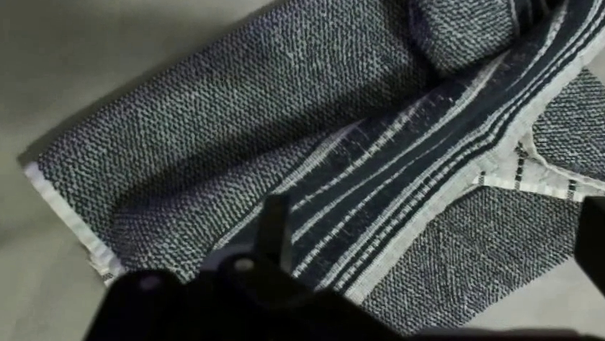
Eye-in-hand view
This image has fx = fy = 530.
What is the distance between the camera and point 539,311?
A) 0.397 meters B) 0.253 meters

A

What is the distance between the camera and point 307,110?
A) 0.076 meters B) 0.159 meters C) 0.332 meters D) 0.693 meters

C

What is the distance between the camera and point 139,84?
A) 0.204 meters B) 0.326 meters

B

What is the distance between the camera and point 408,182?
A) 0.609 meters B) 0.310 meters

B

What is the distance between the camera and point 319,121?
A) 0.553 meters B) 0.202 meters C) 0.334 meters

C

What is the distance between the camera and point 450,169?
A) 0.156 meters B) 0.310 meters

B

